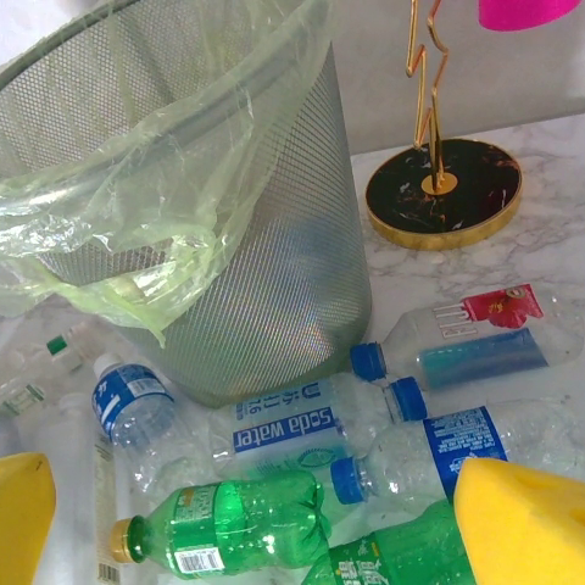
Operator: which direction should the robot hand go, and how much, to face the green bottle seen at (x=229, y=527) straight on
Answer in meters. A rough figure will do.
Robot: 0.02 metres left; 0.20 metres down
Operator: Does the TCP fall short of the green bottle seen at (x=229, y=527) after 0.3 metres along its heading? (yes/no)
Robot: no
Operator: Depth to the blue-labelled bottle seen at (x=518, y=328), please. Answer in meters. A rough figure will do.
Robot: approx. 0.34 metres
Operator: To grab the blue-labelled bottle seen at (x=518, y=328), do I steer left or right?
Robot: right
